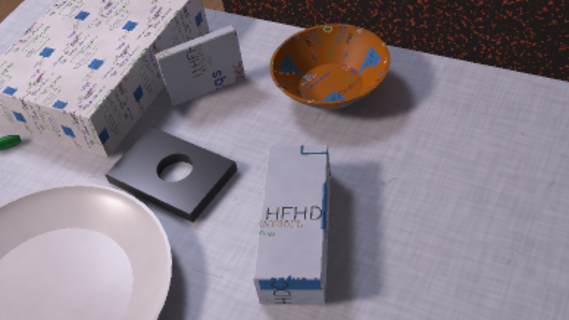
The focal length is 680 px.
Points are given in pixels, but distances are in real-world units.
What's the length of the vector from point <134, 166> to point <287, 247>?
about 15.9 cm
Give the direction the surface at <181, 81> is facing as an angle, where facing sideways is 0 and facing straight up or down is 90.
about 0 deg
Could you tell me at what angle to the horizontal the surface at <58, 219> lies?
about 23 deg
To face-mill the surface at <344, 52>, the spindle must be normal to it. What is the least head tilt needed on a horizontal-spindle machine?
about 41 deg
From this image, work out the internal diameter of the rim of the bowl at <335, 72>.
about 9.1 cm
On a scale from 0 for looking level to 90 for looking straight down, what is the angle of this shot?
about 48 deg
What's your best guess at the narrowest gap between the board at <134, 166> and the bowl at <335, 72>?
about 6.6 cm
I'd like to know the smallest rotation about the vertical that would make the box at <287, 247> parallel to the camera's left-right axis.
about 86 deg
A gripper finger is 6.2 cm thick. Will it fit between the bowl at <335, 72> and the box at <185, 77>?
nope
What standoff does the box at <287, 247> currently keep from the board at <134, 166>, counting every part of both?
about 3.0 cm
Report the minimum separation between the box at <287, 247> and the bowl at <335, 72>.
about 4.4 cm
